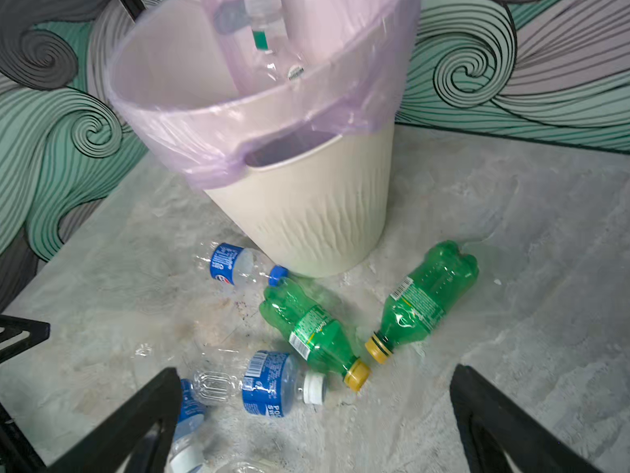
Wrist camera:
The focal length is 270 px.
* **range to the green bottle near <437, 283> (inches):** 12.4
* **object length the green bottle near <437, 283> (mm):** 154
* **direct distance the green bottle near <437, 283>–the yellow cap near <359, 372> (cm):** 13.0
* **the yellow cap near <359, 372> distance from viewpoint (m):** 0.302
